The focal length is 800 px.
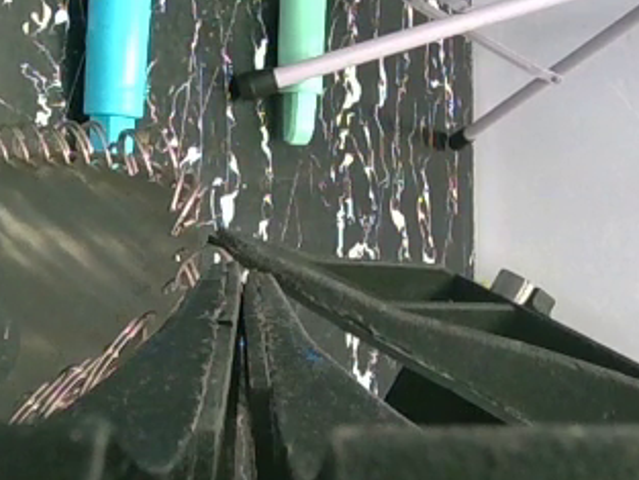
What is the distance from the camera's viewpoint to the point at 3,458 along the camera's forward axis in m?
0.035

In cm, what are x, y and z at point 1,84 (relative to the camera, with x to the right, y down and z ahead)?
(-15.6, -7.6, 37.5)

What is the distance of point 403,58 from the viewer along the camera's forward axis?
2.417ft

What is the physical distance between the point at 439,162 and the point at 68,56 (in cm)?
47.5

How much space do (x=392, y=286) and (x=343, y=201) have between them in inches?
17.54

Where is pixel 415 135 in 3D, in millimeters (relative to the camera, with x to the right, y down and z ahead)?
(89, -99, 763)

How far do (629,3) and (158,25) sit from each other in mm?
547

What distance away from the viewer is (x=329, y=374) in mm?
93

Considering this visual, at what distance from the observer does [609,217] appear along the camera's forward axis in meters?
0.840

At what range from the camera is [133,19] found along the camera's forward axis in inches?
15.98

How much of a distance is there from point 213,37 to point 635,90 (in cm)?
49.2

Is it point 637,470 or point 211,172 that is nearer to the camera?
point 637,470

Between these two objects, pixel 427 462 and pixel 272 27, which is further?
pixel 272 27

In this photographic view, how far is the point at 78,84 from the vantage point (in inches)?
16.37

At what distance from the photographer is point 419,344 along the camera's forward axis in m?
0.166

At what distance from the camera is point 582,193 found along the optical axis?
851 mm

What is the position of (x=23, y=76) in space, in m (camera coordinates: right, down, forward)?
(-0.148, -0.082, 0.385)

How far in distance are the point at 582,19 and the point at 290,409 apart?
839mm

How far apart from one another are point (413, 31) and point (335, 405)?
1.530 ft

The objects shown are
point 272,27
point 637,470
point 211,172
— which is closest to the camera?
point 637,470

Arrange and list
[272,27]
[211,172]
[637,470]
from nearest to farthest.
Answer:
1. [637,470]
2. [211,172]
3. [272,27]

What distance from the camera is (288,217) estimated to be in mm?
589

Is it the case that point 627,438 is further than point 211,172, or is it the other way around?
point 211,172
